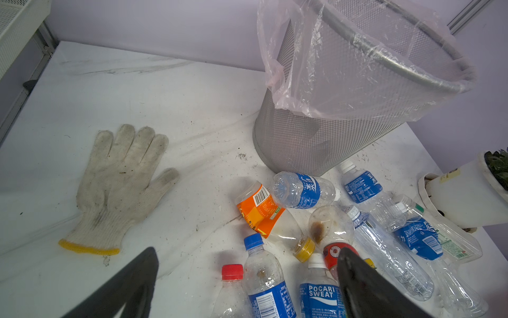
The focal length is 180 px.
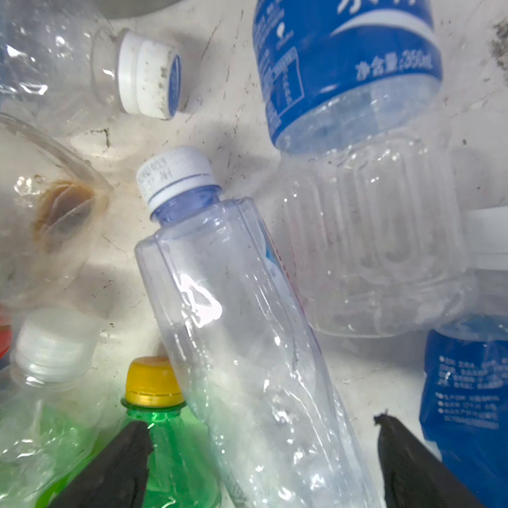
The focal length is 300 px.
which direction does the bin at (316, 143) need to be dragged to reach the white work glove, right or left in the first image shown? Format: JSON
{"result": "left"}

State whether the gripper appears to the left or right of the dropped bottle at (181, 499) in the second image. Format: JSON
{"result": "right"}

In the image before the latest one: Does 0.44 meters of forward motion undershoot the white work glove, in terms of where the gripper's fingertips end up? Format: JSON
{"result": false}

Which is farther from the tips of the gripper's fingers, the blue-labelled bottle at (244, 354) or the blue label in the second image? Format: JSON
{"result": "blue label"}

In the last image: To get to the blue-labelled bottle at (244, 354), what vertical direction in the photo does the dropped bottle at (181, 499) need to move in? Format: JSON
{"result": "up"}

